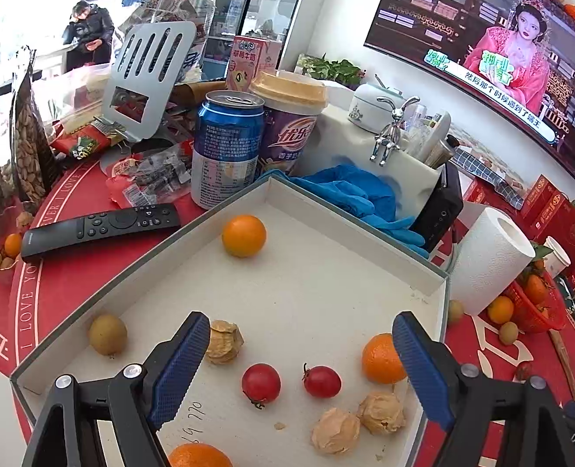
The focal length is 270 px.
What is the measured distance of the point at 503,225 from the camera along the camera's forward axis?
22.8 cm

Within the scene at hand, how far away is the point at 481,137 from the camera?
136.6 cm

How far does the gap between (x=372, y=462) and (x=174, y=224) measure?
9.47 inches

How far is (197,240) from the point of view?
0.685 feet

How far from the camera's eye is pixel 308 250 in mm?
251

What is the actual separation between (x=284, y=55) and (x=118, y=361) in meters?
1.983

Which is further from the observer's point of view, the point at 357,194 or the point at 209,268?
the point at 357,194

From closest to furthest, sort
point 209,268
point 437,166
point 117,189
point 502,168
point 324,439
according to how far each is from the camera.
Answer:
point 324,439, point 209,268, point 117,189, point 437,166, point 502,168

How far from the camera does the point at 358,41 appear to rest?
149.6 cm

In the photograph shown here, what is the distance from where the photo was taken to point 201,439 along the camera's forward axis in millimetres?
114

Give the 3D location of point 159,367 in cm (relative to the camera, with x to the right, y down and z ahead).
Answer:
(-4.1, 4.2, 7.0)

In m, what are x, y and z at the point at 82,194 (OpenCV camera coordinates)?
(-0.231, -0.047, 0.237)

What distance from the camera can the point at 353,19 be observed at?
1.422 m

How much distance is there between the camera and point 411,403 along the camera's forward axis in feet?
0.470

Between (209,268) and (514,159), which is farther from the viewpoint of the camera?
(514,159)

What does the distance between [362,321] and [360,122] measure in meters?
0.203

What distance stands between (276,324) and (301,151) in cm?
18.5

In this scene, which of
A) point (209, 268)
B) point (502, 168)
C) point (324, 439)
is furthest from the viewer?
point (502, 168)

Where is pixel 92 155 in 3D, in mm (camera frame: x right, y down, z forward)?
(-272, -111, 292)

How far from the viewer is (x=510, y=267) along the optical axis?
0.194 meters

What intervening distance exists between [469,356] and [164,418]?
0.868ft

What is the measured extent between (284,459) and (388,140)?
0.288 metres

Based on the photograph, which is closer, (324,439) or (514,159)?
(324,439)
